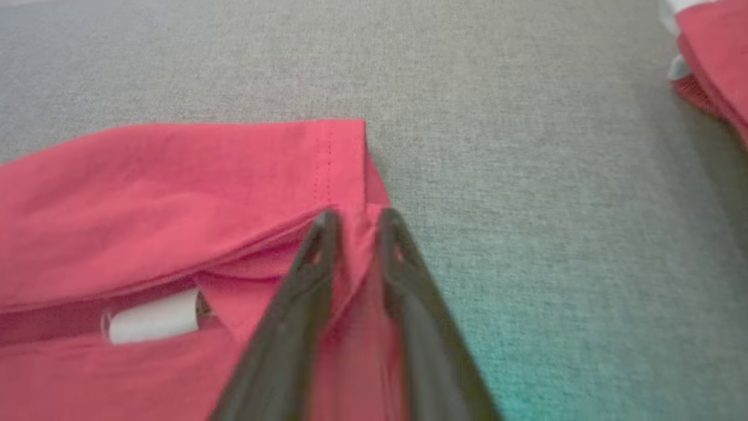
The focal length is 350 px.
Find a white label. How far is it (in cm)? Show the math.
Location: (152, 324)
Endpoints: (108, 336), (207, 305)
Size in pixels = sqrt((207 - 108)^2 + (336 - 305)^2) = 104 px
True size ≈ 3.0 cm
Distance = focal length * true size / size in pixels = 350 * 3.0 / 104 = 10.1 cm
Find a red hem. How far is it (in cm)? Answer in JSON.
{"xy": [352, 192], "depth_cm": 11.6}
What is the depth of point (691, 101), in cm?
14.8
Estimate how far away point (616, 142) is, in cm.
14.1
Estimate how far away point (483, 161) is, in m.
0.14
